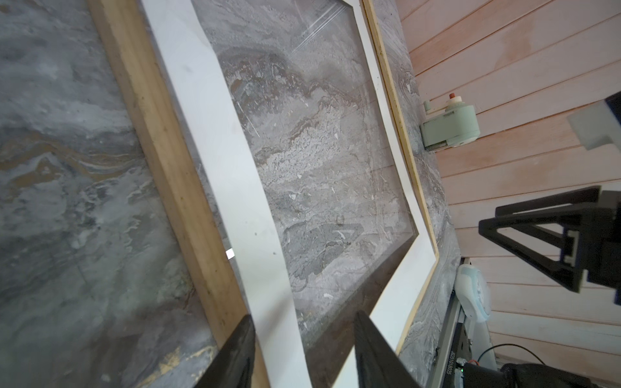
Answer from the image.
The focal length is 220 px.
lateral correction for the pane: 1.2 centimetres to the left
Image-frame vertical shift to point the gripper at the pane: up
remaining stroke from fingertips to the pane: 18.0 centimetres
